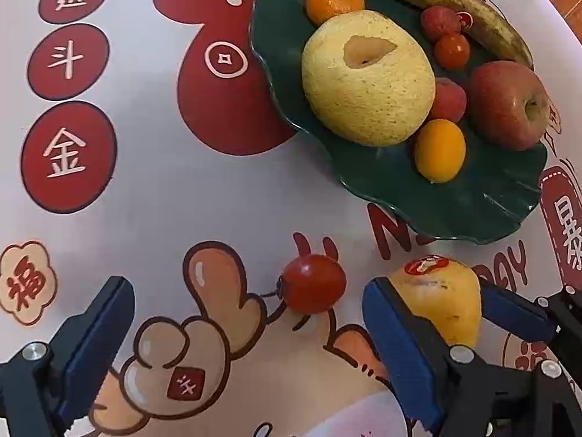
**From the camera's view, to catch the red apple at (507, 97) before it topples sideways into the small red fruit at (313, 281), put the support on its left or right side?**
left

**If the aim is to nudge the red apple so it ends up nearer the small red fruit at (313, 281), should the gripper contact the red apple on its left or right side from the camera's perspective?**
right

